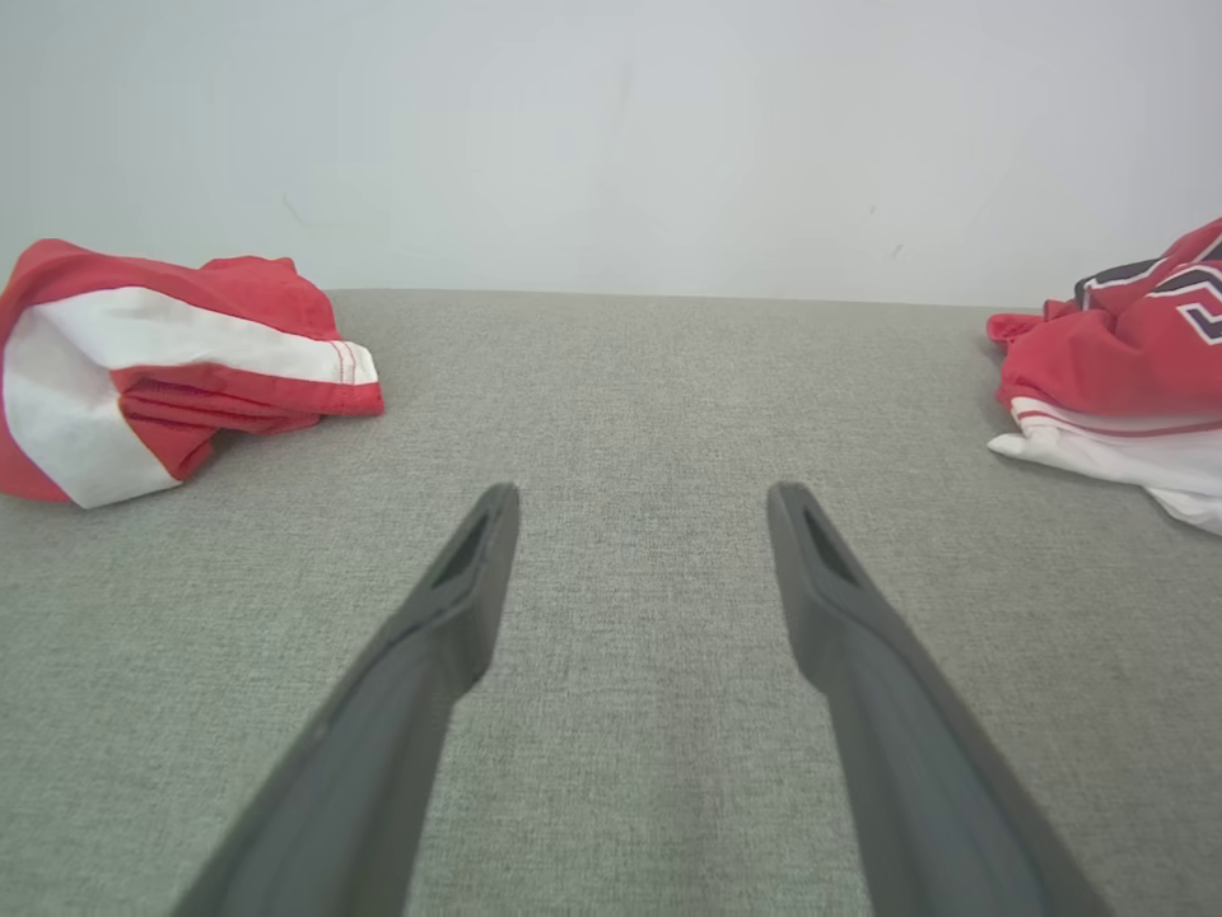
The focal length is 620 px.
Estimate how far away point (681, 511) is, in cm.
24.3
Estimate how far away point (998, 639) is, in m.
0.20
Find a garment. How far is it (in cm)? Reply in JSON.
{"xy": [145, 354], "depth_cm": 22.8}
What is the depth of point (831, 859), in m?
0.16
